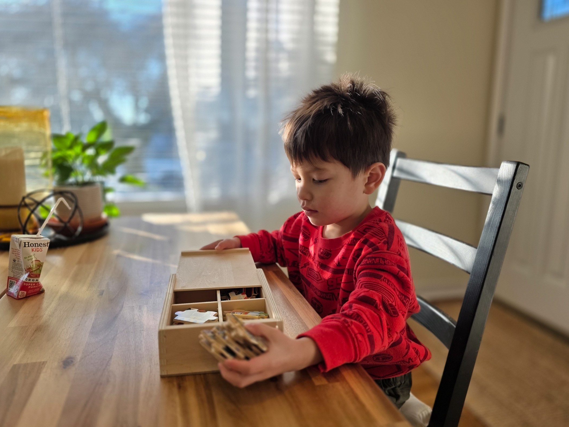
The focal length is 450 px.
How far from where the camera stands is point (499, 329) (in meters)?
2.31

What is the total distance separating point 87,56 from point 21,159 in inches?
37.9

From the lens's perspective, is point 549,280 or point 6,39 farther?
point 549,280

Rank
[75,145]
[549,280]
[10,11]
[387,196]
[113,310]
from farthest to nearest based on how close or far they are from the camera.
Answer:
[549,280] → [10,11] → [75,145] → [387,196] → [113,310]

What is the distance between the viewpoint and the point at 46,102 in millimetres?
1992

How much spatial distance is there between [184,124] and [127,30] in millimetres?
487

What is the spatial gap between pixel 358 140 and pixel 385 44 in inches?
65.3

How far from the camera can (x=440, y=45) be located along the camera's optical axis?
2399 mm

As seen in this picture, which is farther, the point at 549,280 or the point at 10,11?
the point at 549,280

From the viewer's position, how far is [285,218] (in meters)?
2.31

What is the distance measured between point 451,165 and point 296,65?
1.39 m

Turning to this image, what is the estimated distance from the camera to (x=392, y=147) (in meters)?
2.36

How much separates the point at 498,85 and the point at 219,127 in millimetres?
1540

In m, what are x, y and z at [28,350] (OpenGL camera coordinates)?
(-0.37, -0.20, -0.65)

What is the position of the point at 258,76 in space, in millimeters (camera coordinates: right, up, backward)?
(-121, 643, -2130)

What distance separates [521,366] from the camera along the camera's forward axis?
77.9 inches

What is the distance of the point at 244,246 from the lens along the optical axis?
1.07m

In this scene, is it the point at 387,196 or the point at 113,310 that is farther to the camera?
the point at 387,196

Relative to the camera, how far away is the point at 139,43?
2.05 metres

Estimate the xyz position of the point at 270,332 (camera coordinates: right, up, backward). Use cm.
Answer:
(-2, -15, -57)

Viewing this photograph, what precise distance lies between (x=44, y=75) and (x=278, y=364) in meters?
1.93

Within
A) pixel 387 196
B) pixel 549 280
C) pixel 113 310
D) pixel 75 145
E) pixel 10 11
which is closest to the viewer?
pixel 113 310

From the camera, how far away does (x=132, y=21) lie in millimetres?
2022
